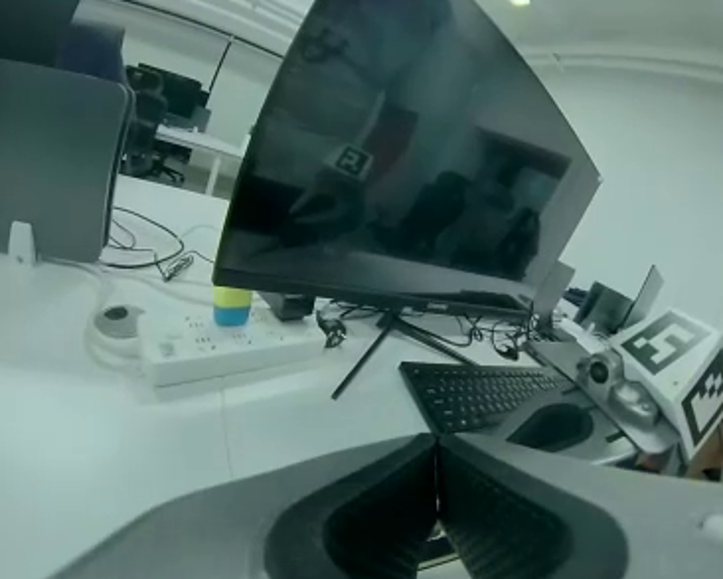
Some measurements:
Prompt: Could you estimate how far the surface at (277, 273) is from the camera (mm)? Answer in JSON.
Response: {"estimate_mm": 310}

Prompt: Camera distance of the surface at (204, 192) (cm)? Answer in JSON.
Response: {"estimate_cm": 319.7}

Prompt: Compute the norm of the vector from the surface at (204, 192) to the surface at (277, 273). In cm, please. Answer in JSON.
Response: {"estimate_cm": 349.7}

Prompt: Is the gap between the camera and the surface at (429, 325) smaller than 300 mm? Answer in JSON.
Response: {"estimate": false}

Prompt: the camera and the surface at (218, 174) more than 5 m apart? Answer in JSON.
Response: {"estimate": false}

